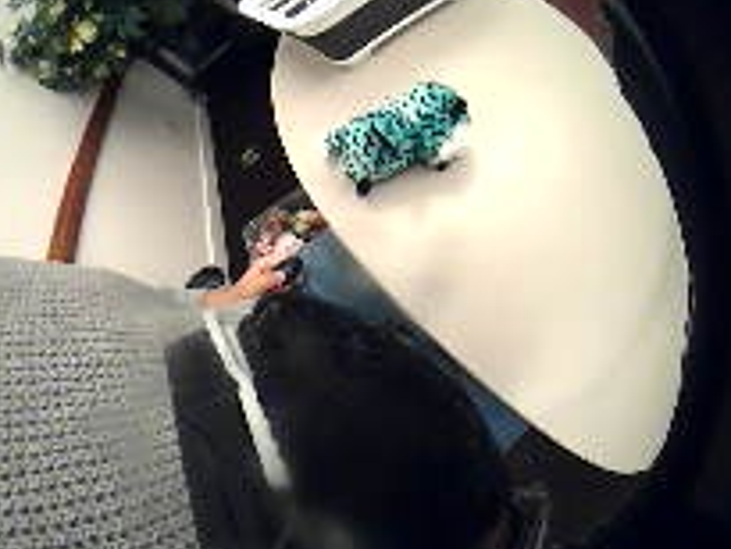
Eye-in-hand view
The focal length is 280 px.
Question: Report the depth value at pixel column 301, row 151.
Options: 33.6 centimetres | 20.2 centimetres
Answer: 33.6 centimetres

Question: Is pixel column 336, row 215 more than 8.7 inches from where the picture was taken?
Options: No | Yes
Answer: Yes

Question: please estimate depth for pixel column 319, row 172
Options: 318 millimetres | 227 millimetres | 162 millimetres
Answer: 318 millimetres

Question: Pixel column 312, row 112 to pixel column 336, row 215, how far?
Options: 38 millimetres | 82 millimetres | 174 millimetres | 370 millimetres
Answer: 174 millimetres

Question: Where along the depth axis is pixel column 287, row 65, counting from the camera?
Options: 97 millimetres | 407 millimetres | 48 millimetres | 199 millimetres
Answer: 407 millimetres

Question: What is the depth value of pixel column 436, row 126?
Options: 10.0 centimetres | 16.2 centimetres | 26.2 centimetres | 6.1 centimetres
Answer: 26.2 centimetres

